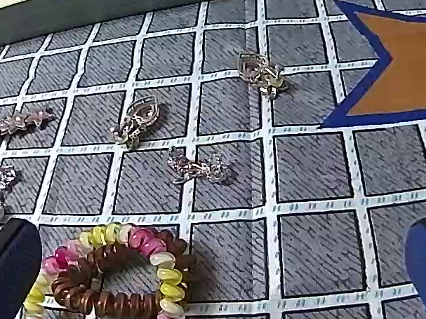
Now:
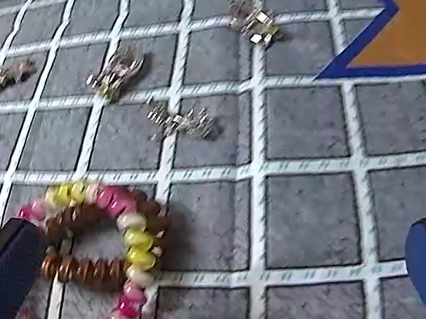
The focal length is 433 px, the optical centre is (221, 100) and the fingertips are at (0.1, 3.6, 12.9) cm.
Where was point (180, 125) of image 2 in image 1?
[198, 171]
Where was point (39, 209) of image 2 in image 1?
[73, 250]
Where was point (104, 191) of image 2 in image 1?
[135, 232]
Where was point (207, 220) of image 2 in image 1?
[227, 256]
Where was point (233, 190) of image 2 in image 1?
[249, 229]
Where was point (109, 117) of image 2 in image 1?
[130, 163]
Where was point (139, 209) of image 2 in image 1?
[168, 248]
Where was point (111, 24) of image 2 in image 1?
[126, 75]
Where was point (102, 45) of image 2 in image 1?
[118, 94]
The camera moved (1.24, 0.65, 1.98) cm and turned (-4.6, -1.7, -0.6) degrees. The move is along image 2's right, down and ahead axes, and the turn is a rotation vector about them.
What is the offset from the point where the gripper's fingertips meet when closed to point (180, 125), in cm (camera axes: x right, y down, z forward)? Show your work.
Match in image 1: (198, 171)
Lens distortion: small
Without the rotation = (198, 171) rotated by (4.6, 1.7, 0.6) degrees = (210, 135)
Parallax in x = 210 − 180 = 30 px
Pixels from centre = 210 − 221 = -11 px
Depth = (focal length × move right − pixels from centre × move ahead) / parallax = (433 × 1.24 − (-11) × 1.98) / 30 = (536.92 − (-21.78)) / 30 = 558.7 / 30 = 18.6 cm
Right of the camera = (x − centre x) × depth / focal length = (180 − 221) × 18.6 / 433 = -1.8 cm
Down from the camera = (y − centre y) × depth / focal length = (125 − 100) × 18.6 / 433 = 1.1 cm
From the fingertips = (right, down, depth) − fingertips = (-1.8, 1.1, 18.6) − (0.1, 3.6, 12.9) = (-1.9, -2.5, 5.7) cm
If I closed now, would that point be between the fingertips? no
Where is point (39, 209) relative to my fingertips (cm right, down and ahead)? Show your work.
Match in image 1: (73, 250)
Lens distortion: noticeable, but triangulation still works here
Without the rotation = (73, 250) rotated by (4.6, 1.7, 0.6) degrees = (89, 209)
Parallax in x = 89 − 39 = 50 px
Pixels from centre = 89 − 221 = -132 px
Depth = (focal length × move right − pixels from centre × move ahead) / parallax = (433 × 1.24 − (-132) × 1.98) / 50 = (536.92 − (-261.36)) / 50 = 798.28 / 50 = 16.0 cm
Right of the camera ≈ -7.3 cm
Down from the camera ≈ 4.4 cm
From the fingertips = (right, down, depth) − fingertips = (-7.3, 4.4, 16.0) − (0.1, 3.6, 12.9) = (-7.4, 0.8, 3.1) cm
If I closed now, would that point be between the fingertips? no
